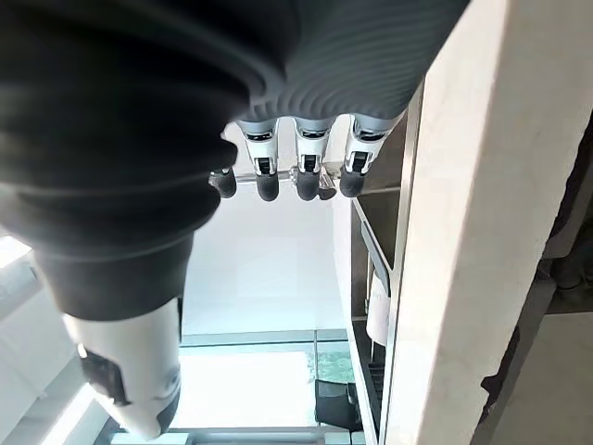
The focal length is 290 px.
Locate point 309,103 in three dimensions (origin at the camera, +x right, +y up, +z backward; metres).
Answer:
(0.008, 0.040, -0.085)

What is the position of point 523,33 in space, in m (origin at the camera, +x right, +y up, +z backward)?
(0.126, 0.106, -0.147)

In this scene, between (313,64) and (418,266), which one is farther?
(418,266)

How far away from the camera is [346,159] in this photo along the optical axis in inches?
6.52

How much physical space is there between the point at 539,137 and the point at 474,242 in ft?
0.256

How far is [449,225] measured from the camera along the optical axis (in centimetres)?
23.0

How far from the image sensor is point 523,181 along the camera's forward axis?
188 millimetres

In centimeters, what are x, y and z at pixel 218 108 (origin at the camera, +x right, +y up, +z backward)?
(-1.3, 2.7, -6.1)

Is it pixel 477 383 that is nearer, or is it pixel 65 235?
pixel 65 235

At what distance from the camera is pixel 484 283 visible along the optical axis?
0.234 meters

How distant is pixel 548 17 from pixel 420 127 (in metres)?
0.121

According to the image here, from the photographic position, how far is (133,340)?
0.223 feet

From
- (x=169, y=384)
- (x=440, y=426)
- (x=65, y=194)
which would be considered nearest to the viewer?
(x=65, y=194)

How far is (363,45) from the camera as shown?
0.224 ft

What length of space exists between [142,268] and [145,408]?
0.143 ft

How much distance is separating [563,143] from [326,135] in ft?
0.495

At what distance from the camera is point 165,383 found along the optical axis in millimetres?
81

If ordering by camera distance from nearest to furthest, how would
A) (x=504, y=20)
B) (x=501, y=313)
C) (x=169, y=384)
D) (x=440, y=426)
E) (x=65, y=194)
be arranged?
1. (x=65, y=194)
2. (x=169, y=384)
3. (x=504, y=20)
4. (x=501, y=313)
5. (x=440, y=426)

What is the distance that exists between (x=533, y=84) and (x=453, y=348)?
0.727ft

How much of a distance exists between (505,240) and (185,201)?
0.238m

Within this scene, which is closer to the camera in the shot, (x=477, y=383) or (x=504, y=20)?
(x=504, y=20)

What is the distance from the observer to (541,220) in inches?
7.87

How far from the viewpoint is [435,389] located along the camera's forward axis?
30.7cm
